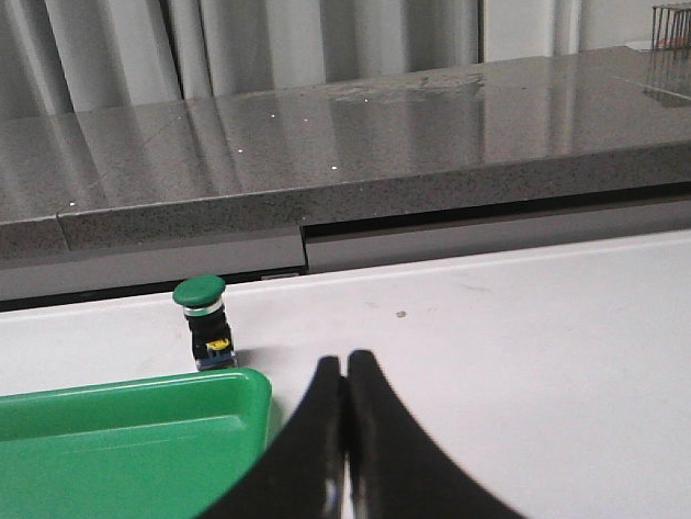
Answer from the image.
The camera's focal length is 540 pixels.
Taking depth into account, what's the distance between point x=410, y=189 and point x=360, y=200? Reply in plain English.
Measured point to point, point x=410, y=189 and point x=360, y=200 are 4.9 centimetres apart.
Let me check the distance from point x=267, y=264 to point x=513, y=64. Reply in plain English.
Taking depth into account, point x=267, y=264 and point x=513, y=64 are 70.7 centimetres apart.
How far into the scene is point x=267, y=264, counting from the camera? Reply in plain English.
Along the camera's viewing axis, point x=267, y=264 is 56.4 centimetres out.
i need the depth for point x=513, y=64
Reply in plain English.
In this image, the depth of point x=513, y=64 is roughly 101.5 centimetres.
